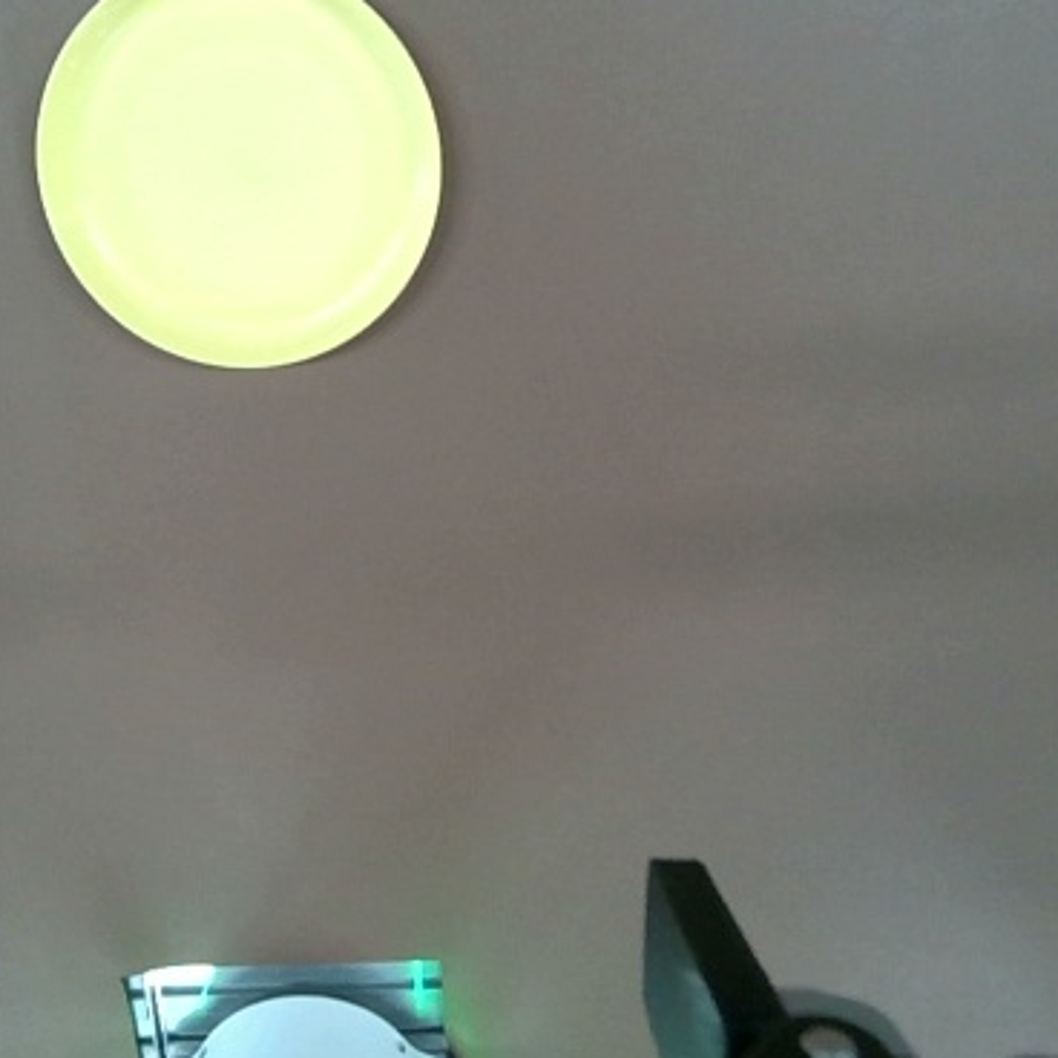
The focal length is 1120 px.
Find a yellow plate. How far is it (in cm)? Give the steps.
Location: (240, 145)
Edges: (38, 159), (438, 159)
Span in pixels = 438 - 38 = 400 px
Real span: about 18.4 cm
Distance = focal length * real span / span in pixels = 1120 * 18.4 / 400 = 51.5 cm
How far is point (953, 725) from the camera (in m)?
0.63
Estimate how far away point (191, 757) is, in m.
0.63
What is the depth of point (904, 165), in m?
0.52
